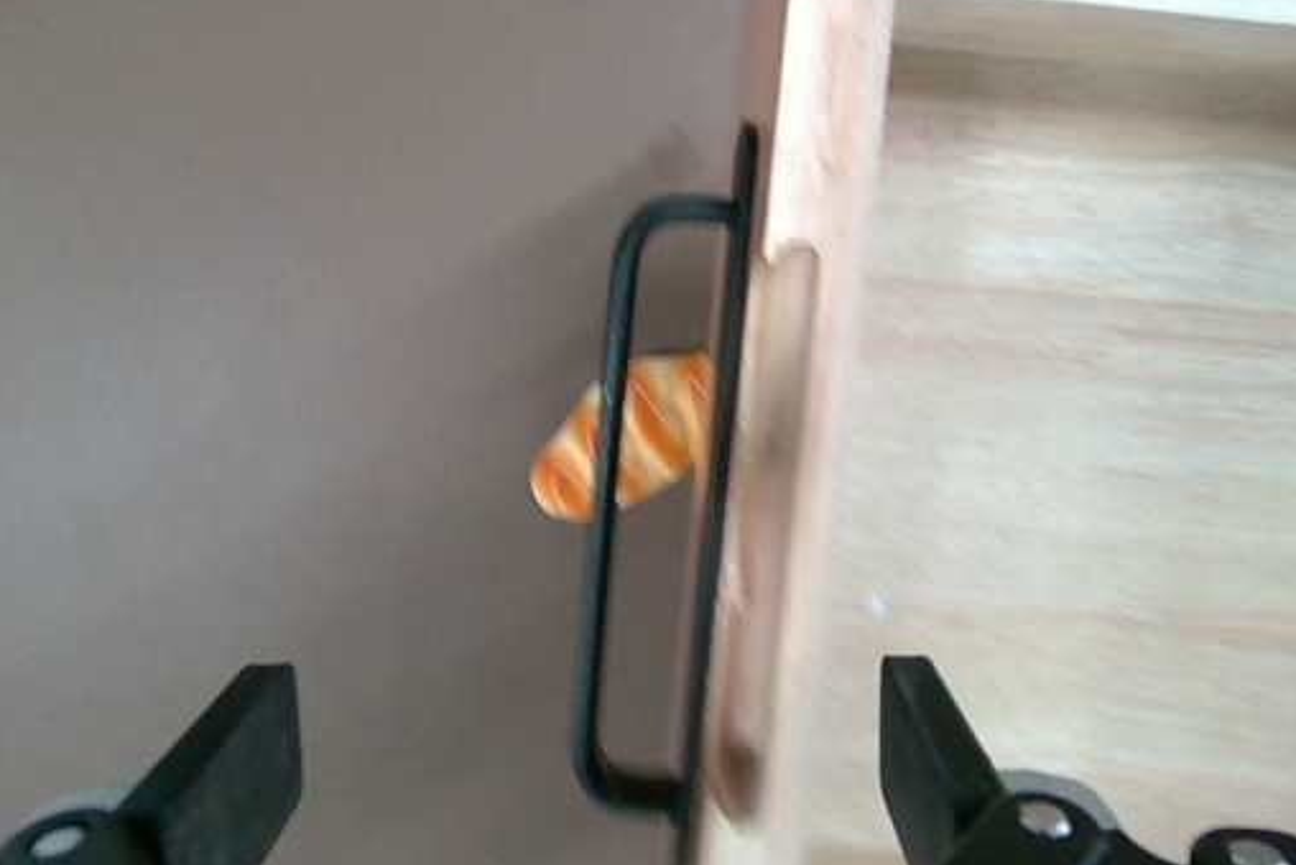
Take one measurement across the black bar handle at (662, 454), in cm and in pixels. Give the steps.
Real size ≈ 16.3 cm
Opposite edges: (632, 810), (685, 198)
Apparent size = √((685 − 632)² + (810 − 198)²) = 614 px
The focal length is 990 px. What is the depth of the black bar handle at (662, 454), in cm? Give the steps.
Distance = focal length × real size / apparent size = 990 × 16.3 / 614 = 26.3 cm
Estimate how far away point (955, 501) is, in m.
0.329
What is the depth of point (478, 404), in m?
0.528
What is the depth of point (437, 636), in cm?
53.9
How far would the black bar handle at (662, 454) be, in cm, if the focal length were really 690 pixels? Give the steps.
Distance = focal length × real size / apparent size = 690 × 16.3 / 614 = 18.3 cm
